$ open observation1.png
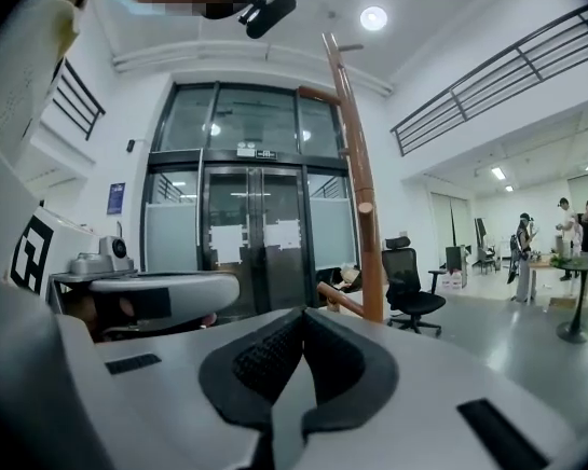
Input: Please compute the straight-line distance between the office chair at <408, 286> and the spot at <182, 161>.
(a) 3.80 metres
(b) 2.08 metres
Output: (a)
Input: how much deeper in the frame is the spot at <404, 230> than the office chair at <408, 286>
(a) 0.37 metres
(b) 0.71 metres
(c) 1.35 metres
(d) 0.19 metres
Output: (c)
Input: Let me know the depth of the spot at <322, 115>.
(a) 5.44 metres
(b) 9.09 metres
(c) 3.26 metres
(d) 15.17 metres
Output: (c)
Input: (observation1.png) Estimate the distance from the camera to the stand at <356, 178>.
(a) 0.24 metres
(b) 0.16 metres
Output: (a)
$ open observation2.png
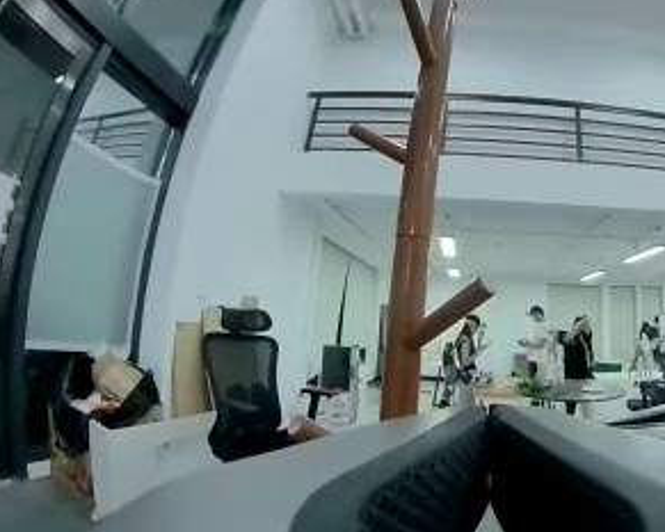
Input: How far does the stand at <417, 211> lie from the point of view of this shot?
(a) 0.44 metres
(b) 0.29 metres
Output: (b)
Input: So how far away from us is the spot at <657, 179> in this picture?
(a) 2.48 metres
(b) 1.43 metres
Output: (a)
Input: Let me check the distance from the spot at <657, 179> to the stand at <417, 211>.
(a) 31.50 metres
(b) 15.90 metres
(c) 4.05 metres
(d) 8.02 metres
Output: (c)
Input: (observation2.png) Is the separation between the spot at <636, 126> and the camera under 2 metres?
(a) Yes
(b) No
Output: (b)
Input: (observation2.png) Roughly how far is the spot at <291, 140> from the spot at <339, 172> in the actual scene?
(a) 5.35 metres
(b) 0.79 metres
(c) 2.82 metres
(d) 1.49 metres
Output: (b)
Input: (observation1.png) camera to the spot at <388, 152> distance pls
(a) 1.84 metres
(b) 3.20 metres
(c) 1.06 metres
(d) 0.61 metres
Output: (b)
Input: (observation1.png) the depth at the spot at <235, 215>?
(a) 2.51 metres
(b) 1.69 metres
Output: (a)
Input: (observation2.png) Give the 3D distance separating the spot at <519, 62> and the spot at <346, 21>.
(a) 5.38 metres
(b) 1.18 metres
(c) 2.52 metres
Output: (c)
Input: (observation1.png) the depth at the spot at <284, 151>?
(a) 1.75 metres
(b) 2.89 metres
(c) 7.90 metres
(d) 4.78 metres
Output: (b)
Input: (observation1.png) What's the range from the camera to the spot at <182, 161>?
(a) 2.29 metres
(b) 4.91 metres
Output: (a)
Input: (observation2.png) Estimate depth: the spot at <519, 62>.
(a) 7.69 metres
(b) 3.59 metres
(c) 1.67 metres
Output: (b)
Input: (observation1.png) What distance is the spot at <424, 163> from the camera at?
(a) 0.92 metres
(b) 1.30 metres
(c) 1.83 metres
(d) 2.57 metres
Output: (d)
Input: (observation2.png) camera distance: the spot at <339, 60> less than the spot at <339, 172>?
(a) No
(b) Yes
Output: (a)
